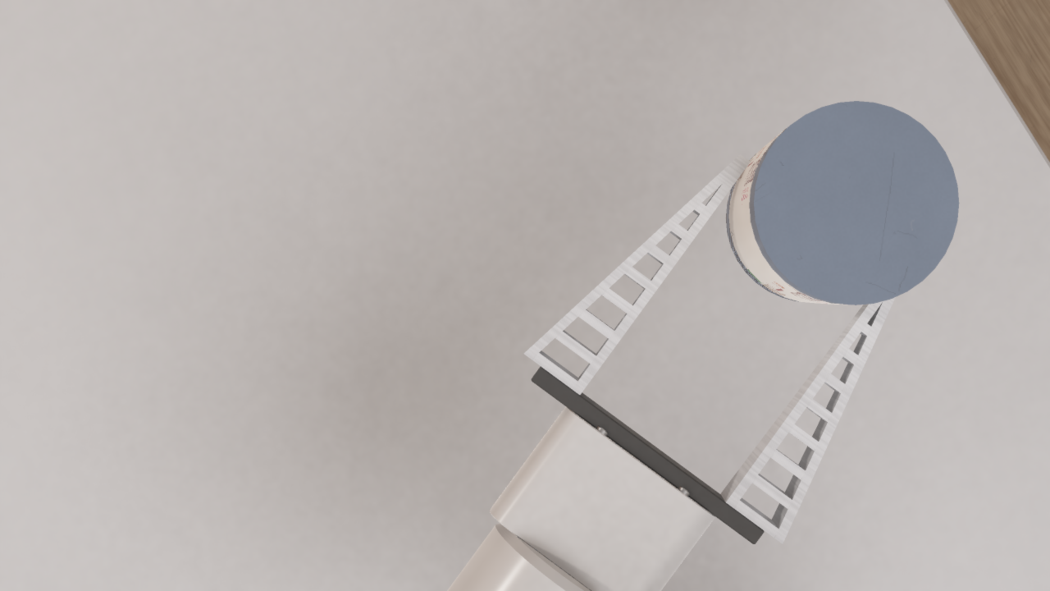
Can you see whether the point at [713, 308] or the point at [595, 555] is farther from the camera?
The point at [713, 308]
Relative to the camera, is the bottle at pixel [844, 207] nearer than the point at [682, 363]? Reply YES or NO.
YES
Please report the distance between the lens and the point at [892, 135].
51.7 cm
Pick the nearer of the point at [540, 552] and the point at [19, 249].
The point at [540, 552]
